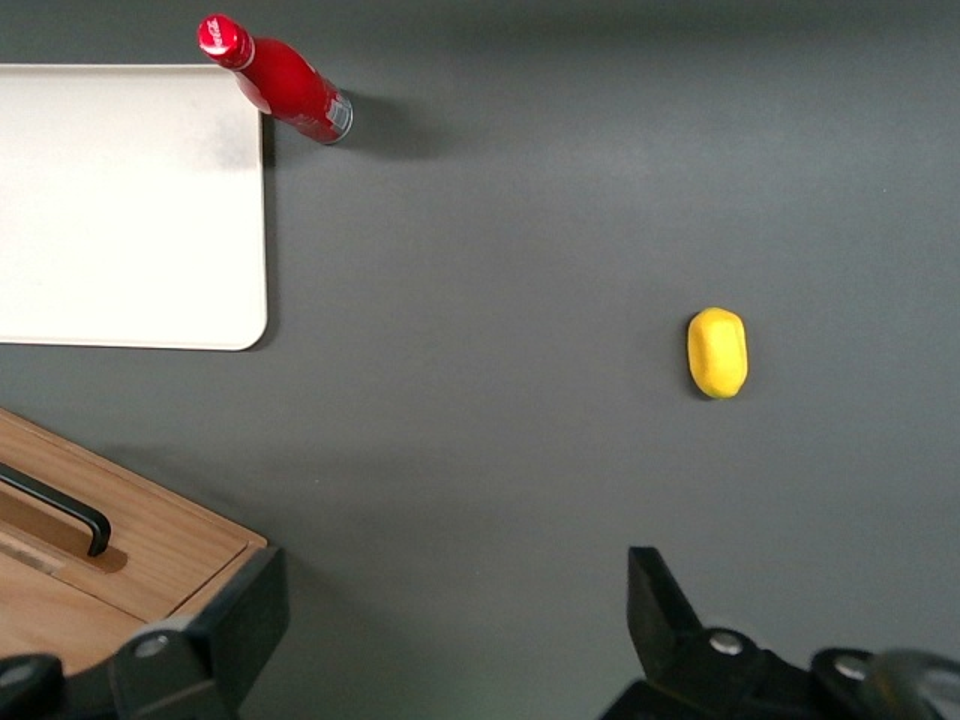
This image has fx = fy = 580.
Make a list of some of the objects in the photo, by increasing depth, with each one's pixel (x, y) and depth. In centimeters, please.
- red bottle: [272, 74], 40.8 cm
- yellow object: [716, 336], 50.1 cm
- wooden drawer box: [167, 554], 50.5 cm
- white tray: [132, 209], 55.7 cm

